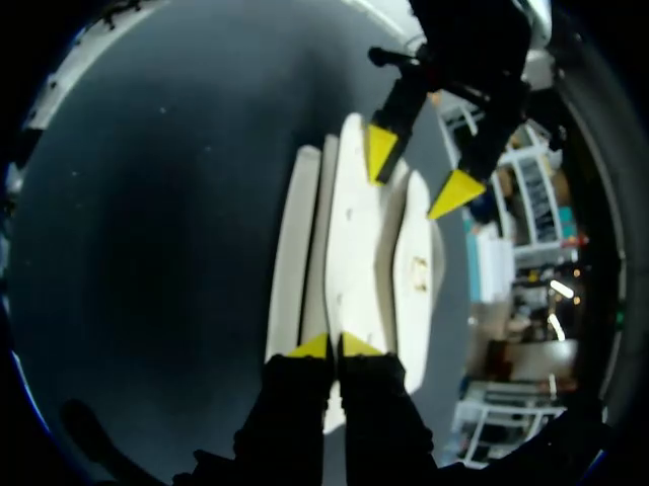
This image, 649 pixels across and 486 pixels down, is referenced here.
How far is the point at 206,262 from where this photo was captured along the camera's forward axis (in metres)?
0.116

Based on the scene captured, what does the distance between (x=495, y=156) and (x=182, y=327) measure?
0.228 m

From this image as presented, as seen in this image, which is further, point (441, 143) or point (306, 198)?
point (441, 143)

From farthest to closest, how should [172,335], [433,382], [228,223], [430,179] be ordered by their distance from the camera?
[430,179]
[433,382]
[228,223]
[172,335]

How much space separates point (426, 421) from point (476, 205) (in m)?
2.947

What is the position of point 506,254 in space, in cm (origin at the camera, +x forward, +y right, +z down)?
(124.2, 128.0, 1.5)

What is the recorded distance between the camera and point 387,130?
4.91 inches

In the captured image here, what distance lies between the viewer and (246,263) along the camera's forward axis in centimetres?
13.3

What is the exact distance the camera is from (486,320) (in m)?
2.867

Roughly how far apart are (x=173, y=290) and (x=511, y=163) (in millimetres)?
3233

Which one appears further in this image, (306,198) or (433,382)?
(433,382)

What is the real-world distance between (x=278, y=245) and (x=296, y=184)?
50mm

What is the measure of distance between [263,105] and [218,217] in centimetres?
11.0

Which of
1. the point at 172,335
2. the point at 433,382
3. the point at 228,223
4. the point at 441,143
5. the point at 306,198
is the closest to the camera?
the point at 172,335

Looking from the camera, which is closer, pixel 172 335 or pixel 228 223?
pixel 172 335

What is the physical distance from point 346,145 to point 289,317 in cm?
12.4

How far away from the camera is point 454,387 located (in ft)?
1.178

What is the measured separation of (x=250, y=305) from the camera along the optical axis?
0.431 ft

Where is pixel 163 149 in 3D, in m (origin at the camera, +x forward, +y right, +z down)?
(0.098, -0.115, -0.069)

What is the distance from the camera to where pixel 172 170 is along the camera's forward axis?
10.3 cm

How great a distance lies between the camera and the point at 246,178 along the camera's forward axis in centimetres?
13.8

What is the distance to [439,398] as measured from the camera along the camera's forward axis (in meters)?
0.305

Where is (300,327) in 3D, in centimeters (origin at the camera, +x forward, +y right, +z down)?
(13.8, -2.3, 5.0)
